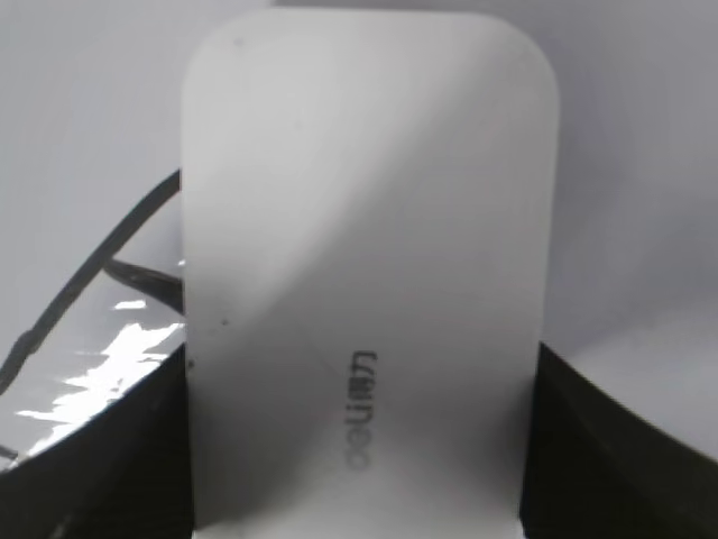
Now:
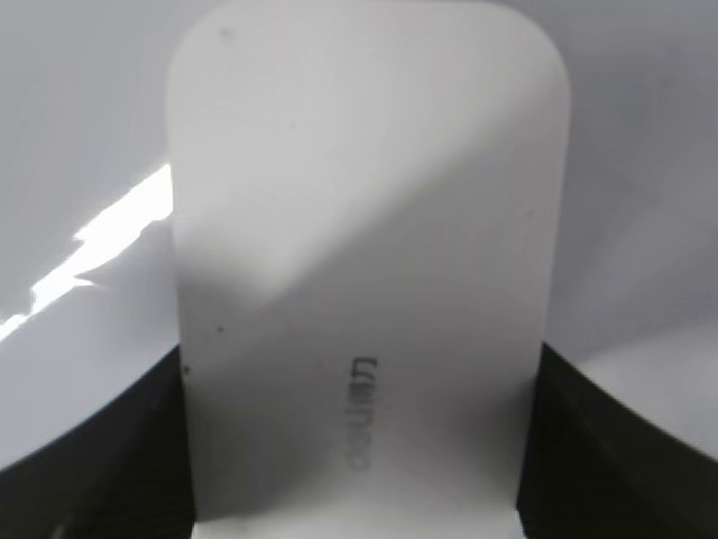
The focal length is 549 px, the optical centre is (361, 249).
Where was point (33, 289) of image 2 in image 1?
out of view
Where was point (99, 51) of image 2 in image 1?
out of view
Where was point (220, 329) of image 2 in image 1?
moved
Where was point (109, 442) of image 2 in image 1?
on the gripper
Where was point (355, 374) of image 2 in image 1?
moved
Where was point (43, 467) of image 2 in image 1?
on the gripper
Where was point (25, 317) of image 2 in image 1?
out of view
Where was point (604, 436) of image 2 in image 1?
on the gripper
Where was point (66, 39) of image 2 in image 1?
out of view
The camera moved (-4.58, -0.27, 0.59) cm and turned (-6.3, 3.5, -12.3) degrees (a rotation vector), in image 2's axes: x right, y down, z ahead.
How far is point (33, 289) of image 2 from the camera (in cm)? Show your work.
Match in image 1: out of view, so can't triangulate
Depth by eye ≈ 13.0 cm
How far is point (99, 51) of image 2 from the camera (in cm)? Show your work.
Match in image 1: out of view, so can't triangulate
Depth by eye ≈ 11.4 cm
